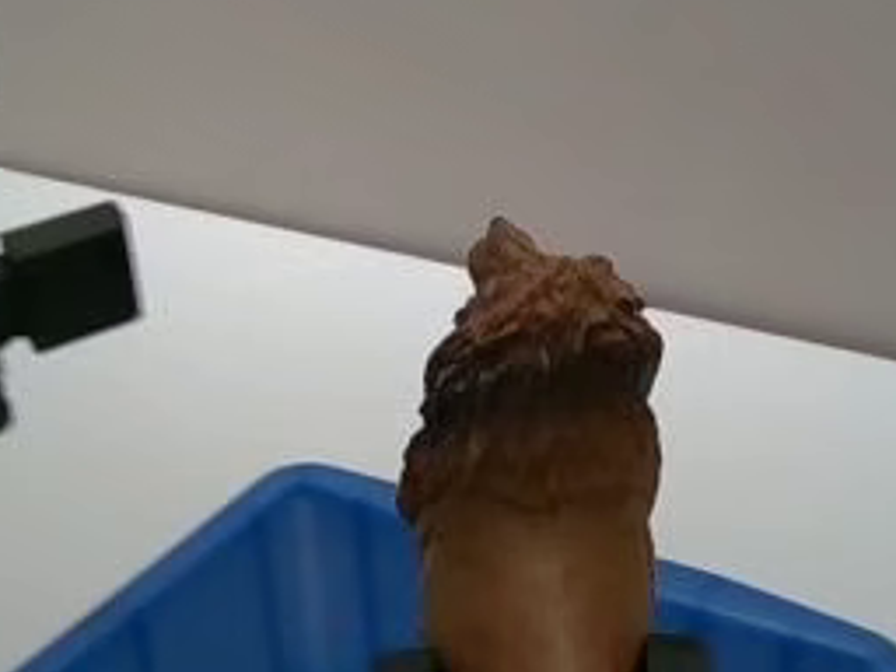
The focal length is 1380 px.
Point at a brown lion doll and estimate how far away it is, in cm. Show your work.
Position in the image: (533, 512)
Edge pixels: (424, 591), (652, 599)
Size in pixels = sqrt((652 - 424)**2 + (599 - 591)**2) = 228 px
Physical size ~ 2.8 cm
Distance from the camera = focal length * physical size / size in pixels = 1380 * 2.8 / 228 = 16.9 cm
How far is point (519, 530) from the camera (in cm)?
16.8
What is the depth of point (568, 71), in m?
0.601
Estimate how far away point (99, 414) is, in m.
0.556
